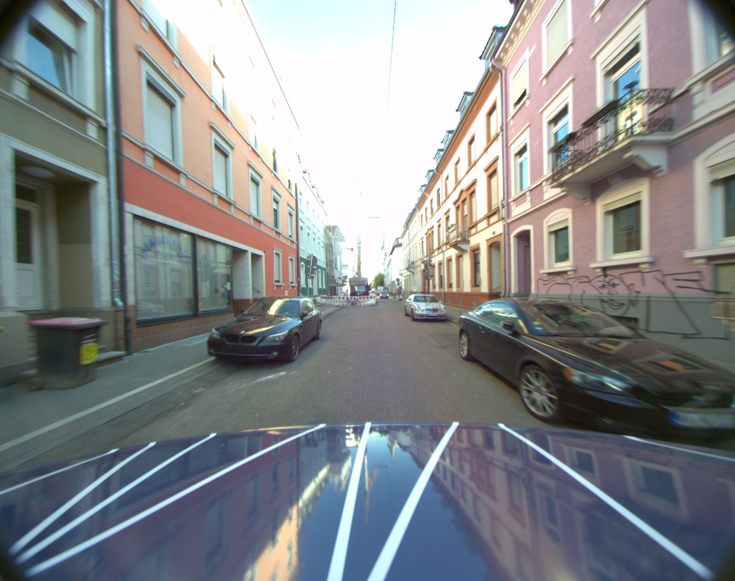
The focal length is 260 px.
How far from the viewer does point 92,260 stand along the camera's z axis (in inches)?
213

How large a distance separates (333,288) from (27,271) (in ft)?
104

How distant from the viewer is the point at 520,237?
11.1 m

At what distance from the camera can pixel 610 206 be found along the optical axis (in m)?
6.58

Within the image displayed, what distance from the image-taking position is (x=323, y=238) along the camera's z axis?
3069cm

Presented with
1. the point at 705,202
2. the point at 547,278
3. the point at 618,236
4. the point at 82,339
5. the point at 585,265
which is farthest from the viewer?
the point at 547,278

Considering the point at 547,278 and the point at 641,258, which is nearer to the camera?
the point at 641,258

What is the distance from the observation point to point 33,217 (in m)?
5.26

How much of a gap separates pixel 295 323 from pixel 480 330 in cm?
434

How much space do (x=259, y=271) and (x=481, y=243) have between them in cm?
1218

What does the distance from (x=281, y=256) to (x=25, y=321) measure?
38.7 ft

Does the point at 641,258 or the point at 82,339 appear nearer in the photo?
the point at 82,339

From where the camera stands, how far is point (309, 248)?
24316 mm

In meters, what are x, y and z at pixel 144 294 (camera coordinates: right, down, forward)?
(-5.88, 0.02, 6.75)

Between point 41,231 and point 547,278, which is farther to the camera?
point 547,278

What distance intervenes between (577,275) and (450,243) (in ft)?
32.8

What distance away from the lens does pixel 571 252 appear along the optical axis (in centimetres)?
780

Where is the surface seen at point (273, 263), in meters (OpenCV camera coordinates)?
(-5.58, -1.76, 15.10)

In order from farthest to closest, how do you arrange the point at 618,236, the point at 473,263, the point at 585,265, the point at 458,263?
the point at 458,263 > the point at 473,263 > the point at 585,265 > the point at 618,236

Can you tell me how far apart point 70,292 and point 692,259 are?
1233cm

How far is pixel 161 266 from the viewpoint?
7188 millimetres

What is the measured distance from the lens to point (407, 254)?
45.5m

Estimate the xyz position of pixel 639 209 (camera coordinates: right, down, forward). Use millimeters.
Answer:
(6635, -2058, 6334)
